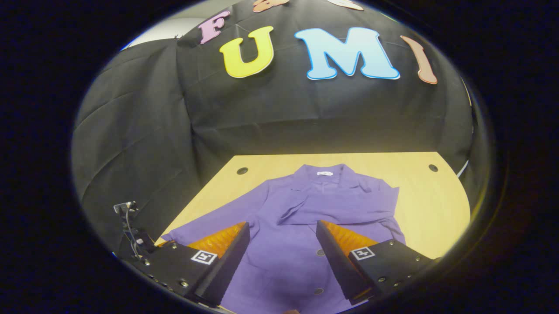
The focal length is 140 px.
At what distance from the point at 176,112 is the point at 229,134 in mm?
427

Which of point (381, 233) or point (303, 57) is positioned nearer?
point (381, 233)

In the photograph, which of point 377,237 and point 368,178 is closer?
point 377,237

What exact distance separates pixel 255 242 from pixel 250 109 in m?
0.568

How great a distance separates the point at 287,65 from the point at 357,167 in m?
0.502

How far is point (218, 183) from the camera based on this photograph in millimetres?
529

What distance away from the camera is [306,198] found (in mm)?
379

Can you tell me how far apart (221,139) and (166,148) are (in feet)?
1.293

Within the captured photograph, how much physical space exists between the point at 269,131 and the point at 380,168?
1.592ft

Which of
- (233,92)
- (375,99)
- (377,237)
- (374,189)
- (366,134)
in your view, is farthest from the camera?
(233,92)

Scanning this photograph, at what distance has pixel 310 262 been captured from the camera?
7.77 inches

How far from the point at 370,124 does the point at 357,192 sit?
29.3cm

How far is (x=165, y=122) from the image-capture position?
0.611m

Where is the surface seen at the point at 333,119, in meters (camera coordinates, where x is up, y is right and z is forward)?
(0.176, 0.201, 0.479)

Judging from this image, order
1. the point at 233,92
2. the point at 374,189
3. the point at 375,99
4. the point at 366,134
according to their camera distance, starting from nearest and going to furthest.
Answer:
the point at 374,189
the point at 375,99
the point at 366,134
the point at 233,92

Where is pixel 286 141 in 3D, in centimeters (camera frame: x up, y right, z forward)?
(9.7, 2.8, 61.0)

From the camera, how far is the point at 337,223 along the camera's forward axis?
276mm

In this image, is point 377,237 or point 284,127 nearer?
point 377,237

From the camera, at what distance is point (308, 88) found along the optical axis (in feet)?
1.463

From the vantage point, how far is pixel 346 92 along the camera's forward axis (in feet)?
1.306

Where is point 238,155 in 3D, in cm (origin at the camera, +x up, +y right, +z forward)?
(2.8, -22.8, 73.2)

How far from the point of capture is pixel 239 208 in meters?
0.385

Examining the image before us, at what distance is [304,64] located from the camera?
15.39 inches
